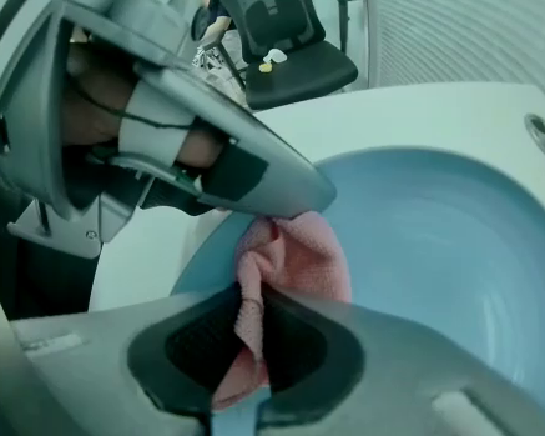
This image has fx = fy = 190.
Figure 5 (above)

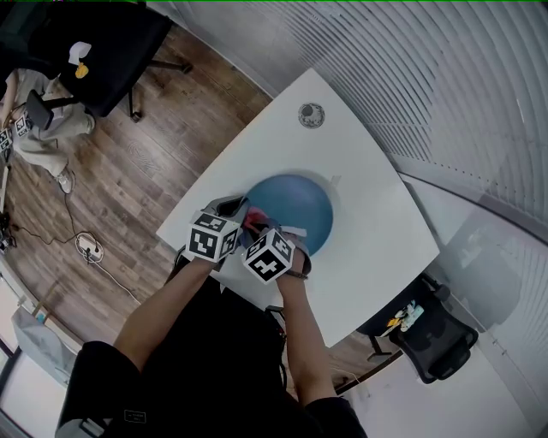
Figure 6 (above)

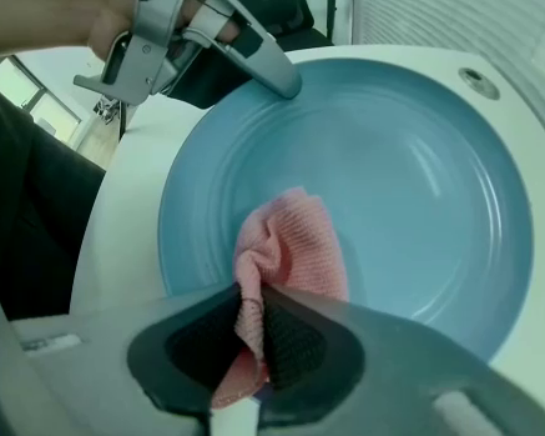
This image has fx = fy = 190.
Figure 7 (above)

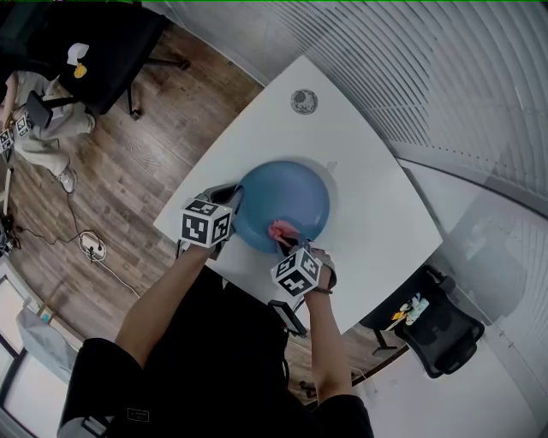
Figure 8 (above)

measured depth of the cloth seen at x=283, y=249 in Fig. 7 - 4.7 inches
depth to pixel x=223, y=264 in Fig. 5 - 4.4 inches
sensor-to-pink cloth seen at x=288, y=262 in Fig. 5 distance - 4.0 inches
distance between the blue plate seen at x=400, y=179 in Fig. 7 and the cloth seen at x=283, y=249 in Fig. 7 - 4.1 inches
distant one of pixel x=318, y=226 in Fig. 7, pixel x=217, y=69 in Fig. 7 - pixel x=217, y=69 in Fig. 7
